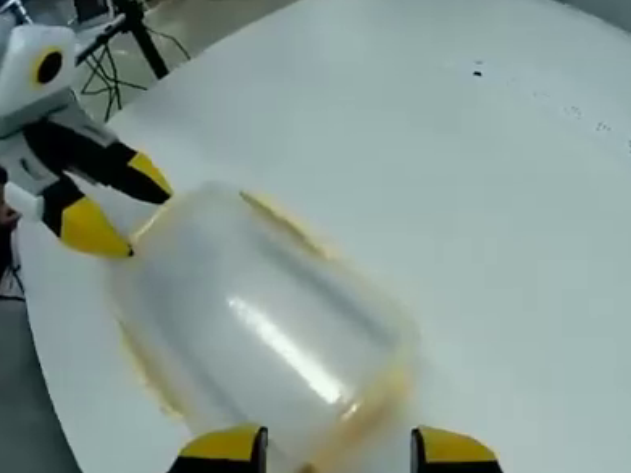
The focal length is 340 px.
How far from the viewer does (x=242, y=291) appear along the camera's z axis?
248mm

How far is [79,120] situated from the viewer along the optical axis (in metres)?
0.206

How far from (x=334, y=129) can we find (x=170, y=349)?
0.252 m

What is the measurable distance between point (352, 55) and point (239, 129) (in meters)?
0.196

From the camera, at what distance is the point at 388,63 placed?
39.3cm

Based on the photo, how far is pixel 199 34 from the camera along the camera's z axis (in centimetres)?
263.6

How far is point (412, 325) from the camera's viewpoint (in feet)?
0.674

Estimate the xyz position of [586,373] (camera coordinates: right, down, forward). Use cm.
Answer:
(17.5, 8.5, 15.4)

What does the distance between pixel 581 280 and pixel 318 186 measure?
0.226 meters

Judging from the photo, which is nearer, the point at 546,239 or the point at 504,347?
the point at 504,347

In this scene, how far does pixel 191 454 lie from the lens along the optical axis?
3.09 inches

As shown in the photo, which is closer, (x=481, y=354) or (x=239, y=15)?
(x=481, y=354)

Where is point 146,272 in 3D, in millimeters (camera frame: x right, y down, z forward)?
(-155, 30, 283)

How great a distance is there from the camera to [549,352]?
6.70 inches

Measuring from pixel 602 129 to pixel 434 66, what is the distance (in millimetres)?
220

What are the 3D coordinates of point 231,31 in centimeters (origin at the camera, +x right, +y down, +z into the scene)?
(-71.9, -173.5, 242.6)

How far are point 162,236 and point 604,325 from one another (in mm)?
377

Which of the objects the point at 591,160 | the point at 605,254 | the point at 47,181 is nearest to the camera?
the point at 47,181

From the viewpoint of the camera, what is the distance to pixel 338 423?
18.1 centimetres

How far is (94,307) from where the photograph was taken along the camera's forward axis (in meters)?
0.276

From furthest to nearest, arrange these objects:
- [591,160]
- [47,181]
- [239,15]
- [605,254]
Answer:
[239,15], [591,160], [605,254], [47,181]

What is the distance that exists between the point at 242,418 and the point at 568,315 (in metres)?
0.231
